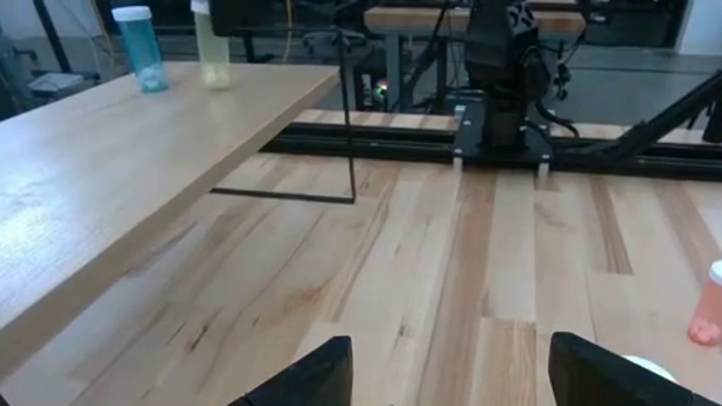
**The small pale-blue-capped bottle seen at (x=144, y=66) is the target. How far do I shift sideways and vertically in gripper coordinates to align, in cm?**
22.8 centimeters left and 8.1 centimeters up

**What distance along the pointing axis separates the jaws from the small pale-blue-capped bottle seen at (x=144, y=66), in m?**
Approx. 0.334 meters

